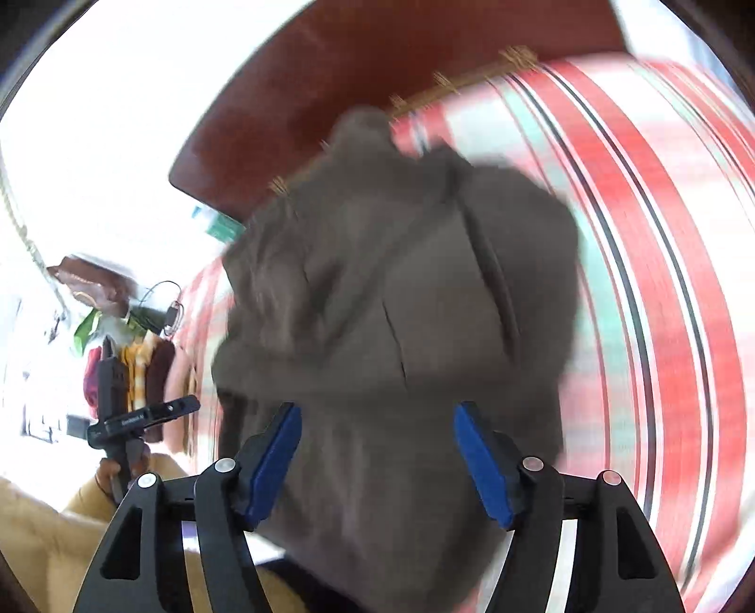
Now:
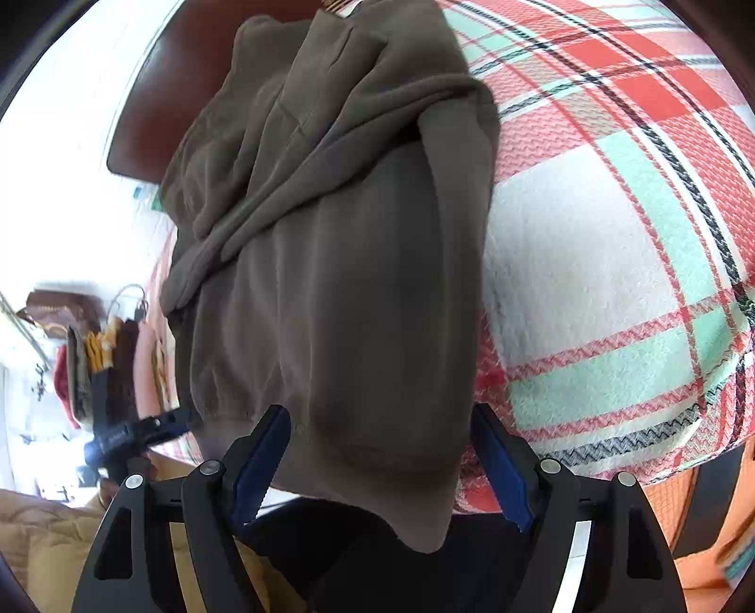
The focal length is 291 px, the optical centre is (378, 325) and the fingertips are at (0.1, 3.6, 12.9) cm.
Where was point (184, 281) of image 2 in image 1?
[244, 381]
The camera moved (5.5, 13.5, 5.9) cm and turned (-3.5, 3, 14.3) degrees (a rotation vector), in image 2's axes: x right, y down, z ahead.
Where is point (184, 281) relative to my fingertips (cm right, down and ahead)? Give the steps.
Match in image 1: (244, 381)
Lens distortion: too large to triangulate
Depth ≈ 26.3 cm
Right of the camera ≈ -21.1 cm
Down from the camera ≈ -4.9 cm
From the fingertips = (right, down, depth) - fingertips = (-21.1, -4.9, 26.3) - (0.1, 3.6, 12.9) = (-21.2, -8.5, 13.4) cm
Between the fingers? no
